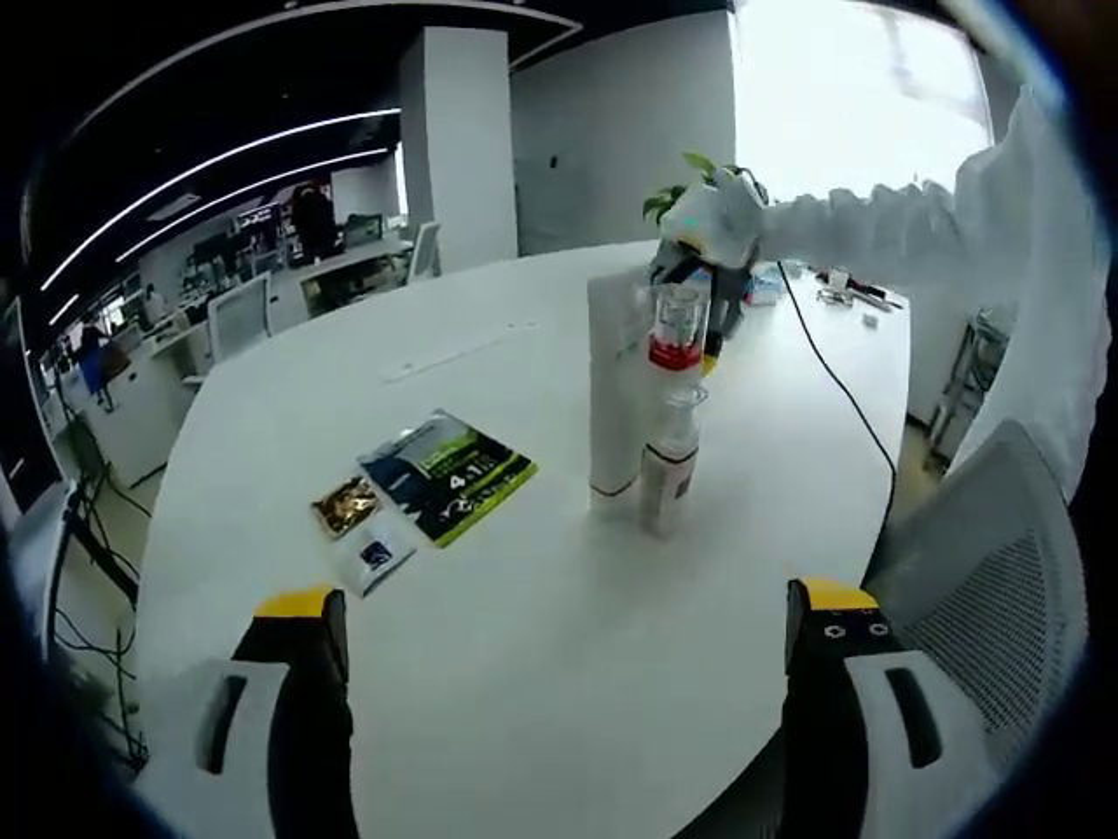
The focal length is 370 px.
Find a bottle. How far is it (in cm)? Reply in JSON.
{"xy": [669, 455], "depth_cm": 22.1}
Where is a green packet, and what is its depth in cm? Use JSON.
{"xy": [444, 471], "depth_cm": 33.5}
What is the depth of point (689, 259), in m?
0.308
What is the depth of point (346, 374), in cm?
52.3
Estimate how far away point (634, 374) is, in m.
0.223
